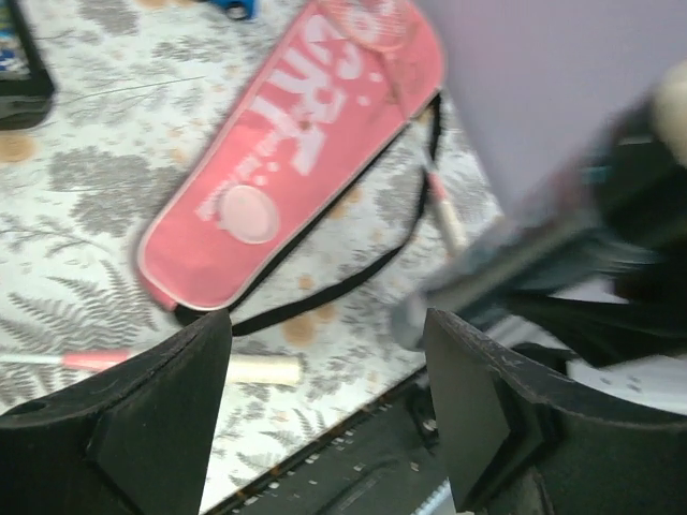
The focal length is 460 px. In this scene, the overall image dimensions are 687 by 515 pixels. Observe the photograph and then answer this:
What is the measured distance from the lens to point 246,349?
0.452m

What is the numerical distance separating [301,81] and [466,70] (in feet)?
1.223

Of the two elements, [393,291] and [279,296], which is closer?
[279,296]

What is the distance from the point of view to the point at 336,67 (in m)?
0.648

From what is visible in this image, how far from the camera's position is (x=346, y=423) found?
0.496m

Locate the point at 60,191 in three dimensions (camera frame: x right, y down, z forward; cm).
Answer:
(-24.5, -5.7, 39.3)

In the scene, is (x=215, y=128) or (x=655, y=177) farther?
(x=215, y=128)

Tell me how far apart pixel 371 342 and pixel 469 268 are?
0.833ft

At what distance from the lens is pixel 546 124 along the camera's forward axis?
75.9 cm

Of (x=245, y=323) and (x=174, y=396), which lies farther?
(x=245, y=323)

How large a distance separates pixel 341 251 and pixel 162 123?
245 millimetres

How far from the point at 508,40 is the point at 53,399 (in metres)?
0.854

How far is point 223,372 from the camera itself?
135mm

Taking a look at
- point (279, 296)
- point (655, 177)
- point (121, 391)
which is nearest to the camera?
point (121, 391)

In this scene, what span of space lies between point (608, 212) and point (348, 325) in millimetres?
366

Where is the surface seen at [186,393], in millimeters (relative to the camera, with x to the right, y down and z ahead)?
(-35, 30, 102)

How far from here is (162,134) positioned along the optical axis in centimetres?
47.0

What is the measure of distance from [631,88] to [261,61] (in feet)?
1.725

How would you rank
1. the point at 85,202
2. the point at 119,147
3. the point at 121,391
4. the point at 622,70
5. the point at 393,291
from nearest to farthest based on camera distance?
the point at 121,391 → the point at 85,202 → the point at 119,147 → the point at 393,291 → the point at 622,70

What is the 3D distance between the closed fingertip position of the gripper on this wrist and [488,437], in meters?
0.071

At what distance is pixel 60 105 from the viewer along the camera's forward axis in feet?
1.363

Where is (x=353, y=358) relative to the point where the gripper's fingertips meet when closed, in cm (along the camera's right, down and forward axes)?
(1.6, 9.6, 37.8)

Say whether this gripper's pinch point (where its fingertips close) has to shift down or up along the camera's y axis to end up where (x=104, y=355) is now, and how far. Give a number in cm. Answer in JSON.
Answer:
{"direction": "down", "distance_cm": 5.6}

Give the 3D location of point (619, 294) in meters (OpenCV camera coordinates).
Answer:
(0.186, 0.025, 0.312)

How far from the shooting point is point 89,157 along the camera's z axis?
417 millimetres

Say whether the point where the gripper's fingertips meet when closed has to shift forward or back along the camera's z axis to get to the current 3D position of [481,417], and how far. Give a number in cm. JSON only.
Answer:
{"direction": "back", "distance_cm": 5.7}

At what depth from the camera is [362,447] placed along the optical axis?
49.5cm
